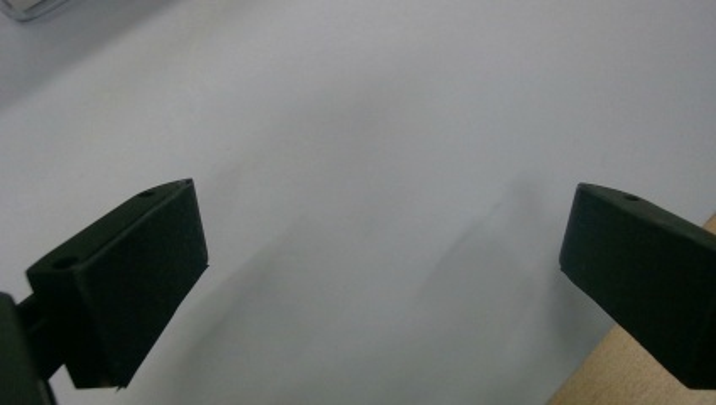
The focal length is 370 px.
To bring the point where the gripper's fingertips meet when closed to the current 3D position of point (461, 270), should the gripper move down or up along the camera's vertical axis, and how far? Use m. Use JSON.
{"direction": "down", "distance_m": 0.019}

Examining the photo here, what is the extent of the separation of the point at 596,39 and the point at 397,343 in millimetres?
136

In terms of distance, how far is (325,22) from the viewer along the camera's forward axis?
155mm

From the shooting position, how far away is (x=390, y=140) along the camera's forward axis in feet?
0.427

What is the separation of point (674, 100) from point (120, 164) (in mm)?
201

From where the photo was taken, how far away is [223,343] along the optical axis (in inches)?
4.24

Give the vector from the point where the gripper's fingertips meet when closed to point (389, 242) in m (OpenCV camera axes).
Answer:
(0.000, 0.010, 0.004)

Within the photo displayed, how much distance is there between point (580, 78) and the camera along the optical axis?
134 millimetres

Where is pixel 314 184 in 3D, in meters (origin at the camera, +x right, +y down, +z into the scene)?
(-0.015, -0.006, 0.126)

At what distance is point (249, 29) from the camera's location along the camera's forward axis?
0.157m

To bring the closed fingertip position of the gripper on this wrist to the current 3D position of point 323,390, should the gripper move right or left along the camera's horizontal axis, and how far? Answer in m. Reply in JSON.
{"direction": "left", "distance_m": 0.019}

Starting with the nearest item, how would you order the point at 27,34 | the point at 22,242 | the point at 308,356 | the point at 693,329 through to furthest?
1. the point at 693,329
2. the point at 308,356
3. the point at 22,242
4. the point at 27,34

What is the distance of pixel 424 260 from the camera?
11.3 cm

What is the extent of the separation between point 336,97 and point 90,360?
111mm

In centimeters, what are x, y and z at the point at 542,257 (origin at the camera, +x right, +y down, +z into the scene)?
(5.6, 1.7, 11.1)

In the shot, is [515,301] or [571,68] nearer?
[515,301]

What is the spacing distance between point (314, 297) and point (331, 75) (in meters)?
0.086

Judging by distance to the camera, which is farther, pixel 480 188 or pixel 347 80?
pixel 347 80

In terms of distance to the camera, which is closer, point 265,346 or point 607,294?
point 607,294

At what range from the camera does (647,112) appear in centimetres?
12.7

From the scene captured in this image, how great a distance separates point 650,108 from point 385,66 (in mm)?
95

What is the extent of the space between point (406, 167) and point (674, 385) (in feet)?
0.300

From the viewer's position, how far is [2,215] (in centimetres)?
13.1

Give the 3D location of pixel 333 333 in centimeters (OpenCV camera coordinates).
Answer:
(-0.7, 3.8, 10.7)

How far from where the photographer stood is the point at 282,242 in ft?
0.389

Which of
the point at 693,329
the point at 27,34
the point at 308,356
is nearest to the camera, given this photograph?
the point at 693,329

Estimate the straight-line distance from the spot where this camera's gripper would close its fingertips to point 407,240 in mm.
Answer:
12
